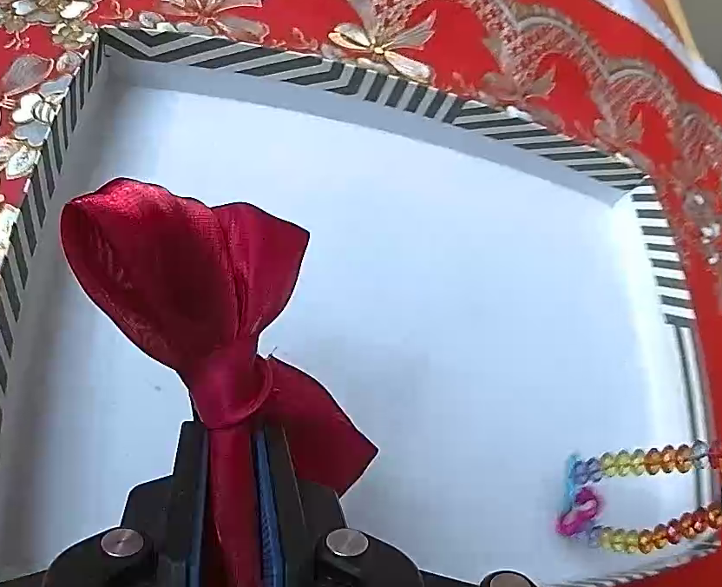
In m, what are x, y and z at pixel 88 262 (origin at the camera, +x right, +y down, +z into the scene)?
(-0.054, -0.007, 0.097)

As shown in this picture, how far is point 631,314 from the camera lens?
300 millimetres

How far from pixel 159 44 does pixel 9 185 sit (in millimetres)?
93

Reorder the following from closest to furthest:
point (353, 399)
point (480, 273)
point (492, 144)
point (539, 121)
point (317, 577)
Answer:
1. point (317, 577)
2. point (353, 399)
3. point (480, 273)
4. point (492, 144)
5. point (539, 121)

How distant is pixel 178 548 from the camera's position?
0.073m

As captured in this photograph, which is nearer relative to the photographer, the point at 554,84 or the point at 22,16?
the point at 22,16

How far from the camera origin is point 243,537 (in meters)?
0.089

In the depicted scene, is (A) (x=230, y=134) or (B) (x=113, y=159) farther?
(A) (x=230, y=134)

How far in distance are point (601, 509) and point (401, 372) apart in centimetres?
13.0

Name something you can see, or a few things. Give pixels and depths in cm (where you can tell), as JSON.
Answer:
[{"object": "bracelet", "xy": [635, 503]}, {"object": "dark red satin bow", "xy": [184, 286], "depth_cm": 10.7}, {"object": "white tray", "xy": [453, 268], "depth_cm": 25.4}]

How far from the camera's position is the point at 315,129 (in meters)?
0.259

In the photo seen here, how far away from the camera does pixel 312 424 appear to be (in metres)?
0.125

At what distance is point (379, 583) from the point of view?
0.225ft

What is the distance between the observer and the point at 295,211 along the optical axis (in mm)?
234

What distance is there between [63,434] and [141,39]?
0.569 ft

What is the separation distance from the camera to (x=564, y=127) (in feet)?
1.182

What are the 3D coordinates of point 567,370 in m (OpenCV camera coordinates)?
(0.108, 0.037, 0.258)

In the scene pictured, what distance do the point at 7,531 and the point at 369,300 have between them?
16.6 centimetres
